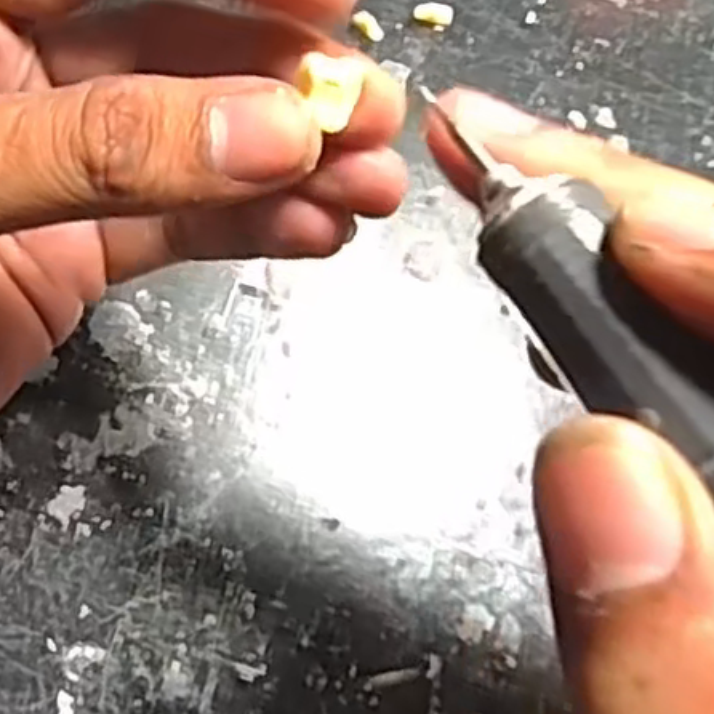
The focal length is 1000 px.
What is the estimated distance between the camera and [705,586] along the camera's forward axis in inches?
4.10

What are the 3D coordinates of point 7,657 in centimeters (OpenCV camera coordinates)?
(-7.6, 6.5, 21.9)

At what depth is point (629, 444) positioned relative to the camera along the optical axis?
0.357 feet

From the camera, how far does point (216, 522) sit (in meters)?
0.236

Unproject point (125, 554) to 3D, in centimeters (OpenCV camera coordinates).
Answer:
(-5.3, 4.4, 23.0)

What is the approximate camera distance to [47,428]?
233mm

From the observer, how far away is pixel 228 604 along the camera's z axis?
23.2 cm

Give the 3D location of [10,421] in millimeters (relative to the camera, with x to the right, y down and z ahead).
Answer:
(-82, 15, 233)

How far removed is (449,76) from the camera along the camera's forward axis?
0.285 m

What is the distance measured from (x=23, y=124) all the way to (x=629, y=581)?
94mm

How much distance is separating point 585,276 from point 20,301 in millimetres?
113

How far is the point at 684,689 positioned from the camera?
100 millimetres

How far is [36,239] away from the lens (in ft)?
0.605

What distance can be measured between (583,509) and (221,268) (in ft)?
0.529

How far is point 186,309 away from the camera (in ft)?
0.820
